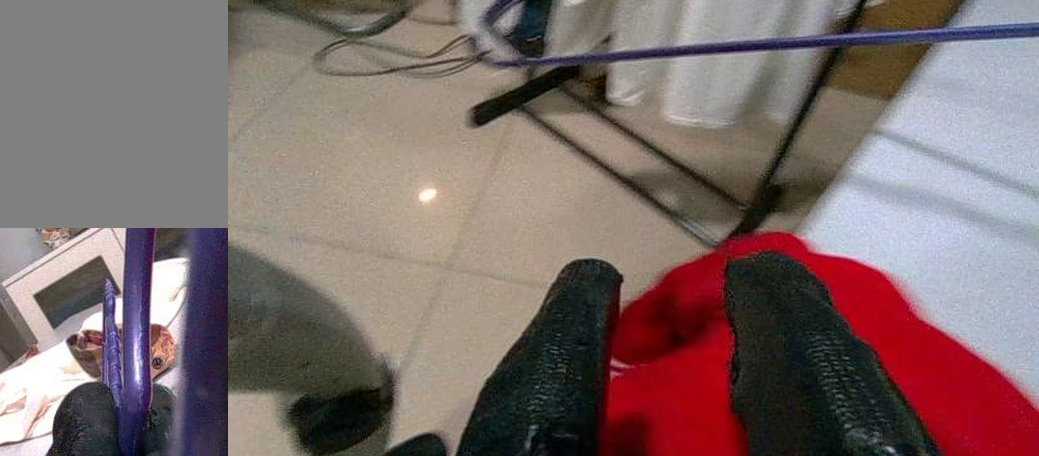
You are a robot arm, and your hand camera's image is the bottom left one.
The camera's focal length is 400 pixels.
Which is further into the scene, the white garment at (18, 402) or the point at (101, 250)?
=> the point at (101, 250)
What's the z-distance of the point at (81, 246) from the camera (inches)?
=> roughly 48.6 inches
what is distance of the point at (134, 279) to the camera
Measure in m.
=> roughly 0.076 metres
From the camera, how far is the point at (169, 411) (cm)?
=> roughly 7.4 centimetres
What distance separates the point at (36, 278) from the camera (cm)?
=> roughly 125.1 centimetres
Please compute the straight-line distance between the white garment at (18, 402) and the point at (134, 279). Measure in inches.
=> roughly 16.9 inches
